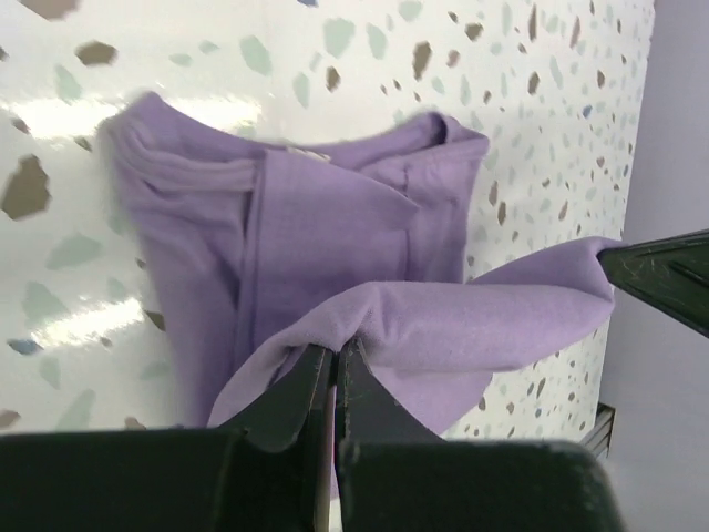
**Question:** Give the depth of the spot at pixel x=105, y=234 relative to the camera. Answer in centimetres.
**Answer:** 18.5

**Question:** How far does the spot at pixel x=214, y=365 lie from the point of view of this shot in centimetres?
**Answer:** 22.3

**Question:** Estimate depth: the spot at pixel x=207, y=45. Answer in centimetres.
**Answer:** 19.4

**Question:** The spot at pixel x=4, y=329 — depth in centimetres?
**Answer:** 16.9

**Question:** Guess how far the spot at pixel x=3, y=364 is from the lens. Answer in centimetres.
**Answer:** 17.1

**Question:** How much distance separates the camera from the spot at pixel x=350, y=154 in centimetres?
**Answer:** 25.4

